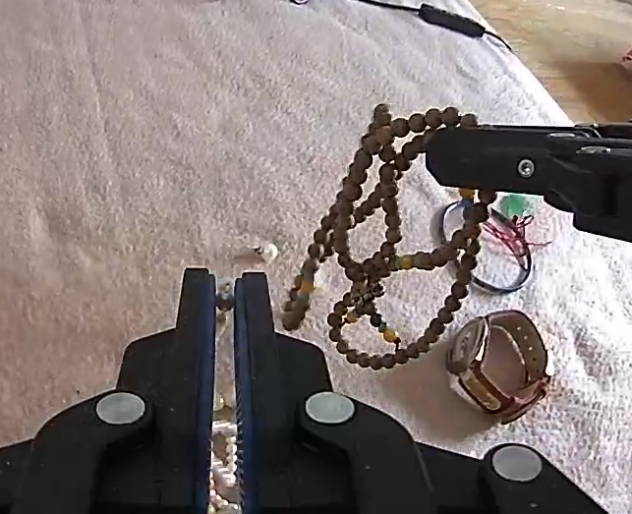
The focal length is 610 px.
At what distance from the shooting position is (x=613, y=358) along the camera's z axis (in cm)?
36.0

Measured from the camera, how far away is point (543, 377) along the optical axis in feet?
1.015

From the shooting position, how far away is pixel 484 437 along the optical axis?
292 mm

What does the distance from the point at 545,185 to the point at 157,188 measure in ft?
0.665

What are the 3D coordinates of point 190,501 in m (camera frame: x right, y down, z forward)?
(-0.014, 0.031, 0.069)

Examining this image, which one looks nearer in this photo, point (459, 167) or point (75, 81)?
point (459, 167)

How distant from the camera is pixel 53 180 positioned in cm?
27.8

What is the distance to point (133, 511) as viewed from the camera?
0.068m

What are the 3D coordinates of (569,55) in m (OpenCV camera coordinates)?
(0.708, -0.507, 1.486)

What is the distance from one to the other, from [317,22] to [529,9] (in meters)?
1.383

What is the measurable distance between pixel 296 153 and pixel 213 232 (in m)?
0.083

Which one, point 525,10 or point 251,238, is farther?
point 525,10

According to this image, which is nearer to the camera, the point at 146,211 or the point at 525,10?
the point at 146,211

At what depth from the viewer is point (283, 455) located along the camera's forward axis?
0.078m

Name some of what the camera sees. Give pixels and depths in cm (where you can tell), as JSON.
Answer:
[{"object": "watch", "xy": [503, 366], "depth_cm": 32.0}, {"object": "white pearl necklace", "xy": [223, 484]}]

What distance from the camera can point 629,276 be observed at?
0.422 metres

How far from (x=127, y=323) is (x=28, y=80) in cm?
16.1

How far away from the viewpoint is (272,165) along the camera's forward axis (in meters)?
0.340
